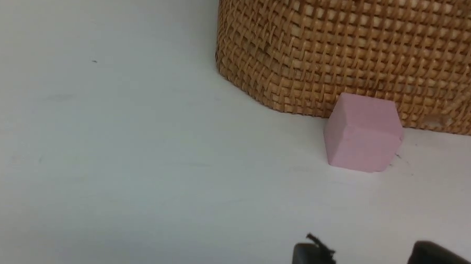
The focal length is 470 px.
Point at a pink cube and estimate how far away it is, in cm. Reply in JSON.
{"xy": [362, 133], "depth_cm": 28.6}
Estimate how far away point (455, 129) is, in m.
0.345
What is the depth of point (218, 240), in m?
0.247
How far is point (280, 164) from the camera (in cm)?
29.9
